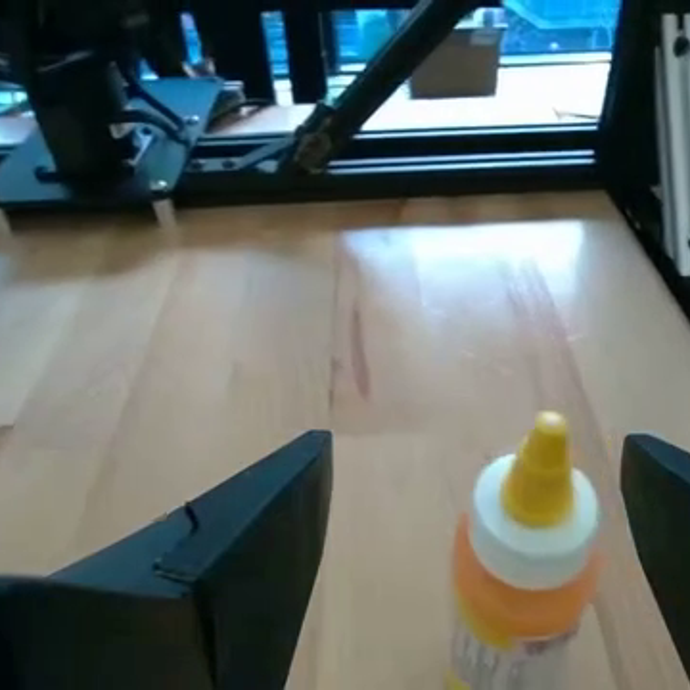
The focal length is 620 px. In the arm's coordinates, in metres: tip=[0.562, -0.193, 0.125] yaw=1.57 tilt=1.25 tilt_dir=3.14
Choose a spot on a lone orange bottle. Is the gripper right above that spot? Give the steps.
Lone orange bottle: pixel (524, 556)
Spot straight below the gripper: below the image
Gap right in the image: about 0.012 m
Gap up in the image: about -0.001 m
Image right, in the arm's axes = (cos(yaw), sin(yaw)) = (cos(1.57), sin(1.57)) = (0.001, 1.000)
Image up, in the arm's axes = (-sin(yaw), cos(yaw)) = (-1.000, 0.001)
Move = gap right * image right + gap up * image up = 0.012 * (0.001, 1.000) + (-0.001) * (-1.000, 0.001) = (0.001, 0.012) m
New position = tip + move = (0.562, -0.193) + (0.001, 0.012) = (0.563, -0.181) m
Distance to move = sqrt(0.001^2 + 0.012^2) = 0.012 m
Lined up (within 0.02 m)? 0.012 < 0.02, so yes
